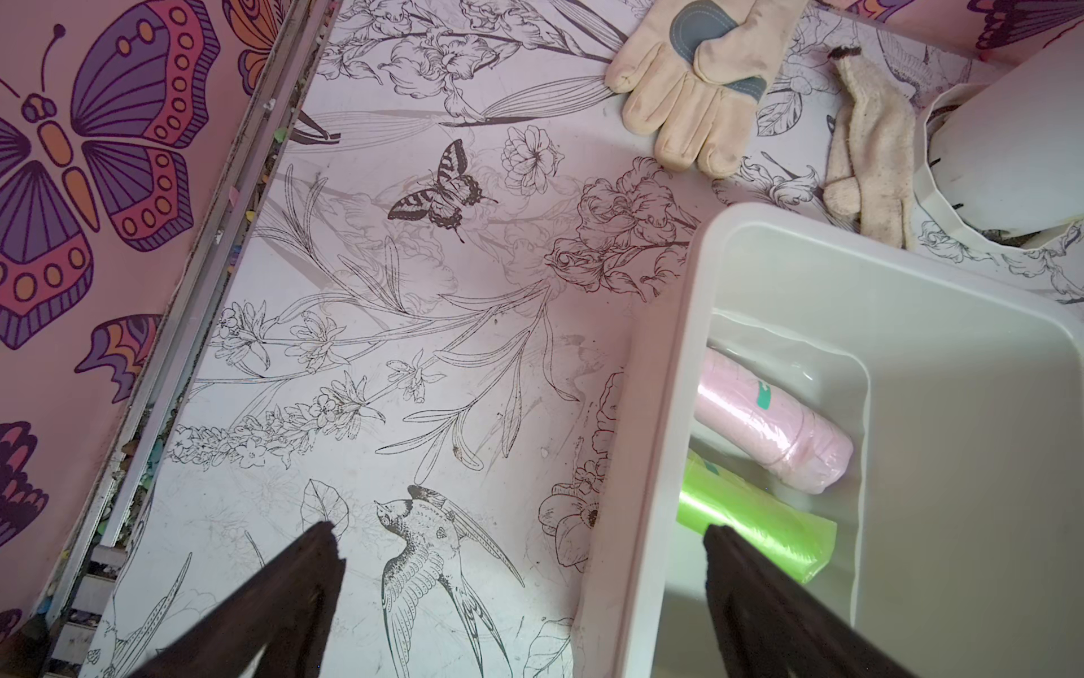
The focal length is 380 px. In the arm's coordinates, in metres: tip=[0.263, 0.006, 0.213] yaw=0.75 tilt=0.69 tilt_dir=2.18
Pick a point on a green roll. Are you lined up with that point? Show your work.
Green roll: at (792, 535)
Spot straight below the gripper: (496, 462)
Gap right in the image ≈ 0.195 m
Gap up in the image ≈ -0.042 m
Image right, in the arm's axes = (cos(yaw), sin(yaw)) = (cos(0.75), sin(0.75)) = (0.732, 0.682)
Image up, in the arm's axes = (-sin(yaw), cos(yaw)) = (-0.682, 0.732)
Move = gap right × image right + gap up × image up = 0.195 × (0.732, 0.682) + (-0.042) × (-0.682, 0.732) = (0.171, 0.102) m
Goal = tip + move = (0.263, 0.006) + (0.171, 0.102) = (0.434, 0.108) m
Distance to move = √(0.171² + 0.102²) = 0.199 m
Lined up (within 0.02 m)? 0.199 ≥ 0.02, so no
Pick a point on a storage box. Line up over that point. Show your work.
Storage box: at (935, 359)
Spot straight below the gripper: (496, 462)
Gap right in the image ≈ 0.270 m
Gap up in the image ≈ 0.062 m
Image right, in the arm's axes = (cos(yaw), sin(yaw)) = (cos(0.75), sin(0.75)) = (0.732, 0.682)
Image up, in the arm's axes = (-sin(yaw), cos(yaw)) = (-0.682, 0.732)
Move = gap right × image right + gap up × image up = 0.270 × (0.732, 0.682) + 0.062 × (-0.682, 0.732) = (0.155, 0.230) m
Goal = tip + move = (0.263, 0.006) + (0.155, 0.230) = (0.418, 0.236) m
Distance to move = √(0.155² + 0.230²) = 0.277 m
Already lined up (within 0.02 m)? 0.277 ≥ 0.02, so no
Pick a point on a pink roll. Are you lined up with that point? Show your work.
Pink roll: at (792, 441)
Spot straight below the gripper: (496, 462)
Gap right in the image ≈ 0.208 m
Gap up in the image ≈ 0.014 m
Image right, in the arm's axes = (cos(yaw), sin(yaw)) = (cos(0.75), sin(0.75)) = (0.732, 0.682)
Image up, in the arm's axes = (-sin(yaw), cos(yaw)) = (-0.682, 0.732)
Move = gap right × image right + gap up × image up = 0.208 × (0.732, 0.682) + 0.014 × (-0.682, 0.732) = (0.143, 0.152) m
Goal = tip + move = (0.263, 0.006) + (0.143, 0.152) = (0.406, 0.158) m
Distance to move = √(0.143² + 0.152²) = 0.209 m
Lined up (within 0.02 m)? 0.209 ≥ 0.02, so no
